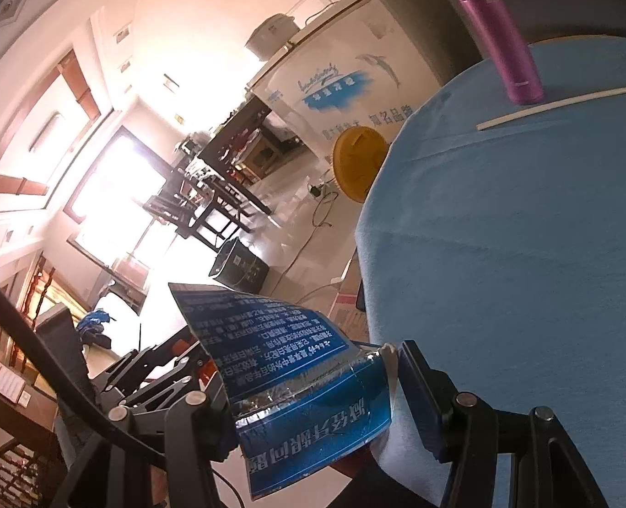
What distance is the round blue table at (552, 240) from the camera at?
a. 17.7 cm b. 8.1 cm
a. 17.7 cm
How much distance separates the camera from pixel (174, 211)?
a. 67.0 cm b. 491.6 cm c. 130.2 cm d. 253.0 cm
d. 253.0 cm
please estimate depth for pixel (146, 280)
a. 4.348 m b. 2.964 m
a. 4.348 m
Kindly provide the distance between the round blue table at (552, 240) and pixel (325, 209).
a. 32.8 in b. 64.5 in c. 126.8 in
b. 64.5 in
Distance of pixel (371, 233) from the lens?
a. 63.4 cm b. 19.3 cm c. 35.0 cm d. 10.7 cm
c. 35.0 cm
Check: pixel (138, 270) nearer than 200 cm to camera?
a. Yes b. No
b. No
